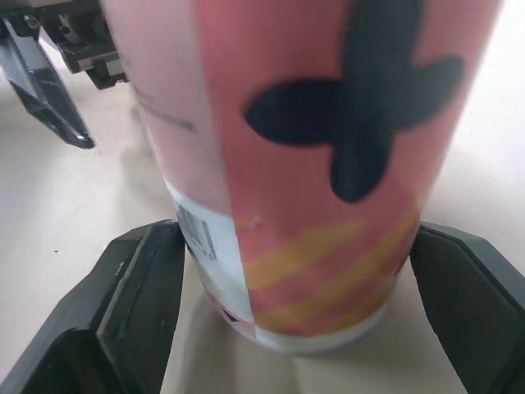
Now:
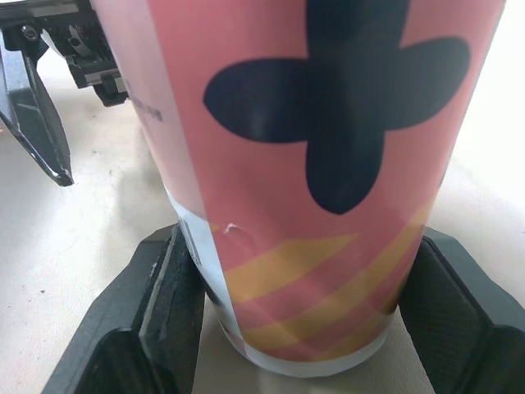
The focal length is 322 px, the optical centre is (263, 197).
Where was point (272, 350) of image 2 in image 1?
on the gripper
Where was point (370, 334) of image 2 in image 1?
on the gripper
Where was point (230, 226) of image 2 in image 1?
moved
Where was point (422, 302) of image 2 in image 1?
on the gripper
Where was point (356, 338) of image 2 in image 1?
on the gripper
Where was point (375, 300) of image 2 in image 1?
on the gripper
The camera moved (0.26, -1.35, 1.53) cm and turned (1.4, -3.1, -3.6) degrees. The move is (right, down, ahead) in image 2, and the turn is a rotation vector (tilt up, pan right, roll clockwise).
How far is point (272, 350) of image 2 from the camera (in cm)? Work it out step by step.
Match in image 1: it moves with the camera, so can't triangulate
Depth by eye ≈ 7.3 cm
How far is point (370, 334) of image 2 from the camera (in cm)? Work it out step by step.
Match in image 1: it moves with the camera, so can't triangulate
Depth by eye ≈ 7.3 cm
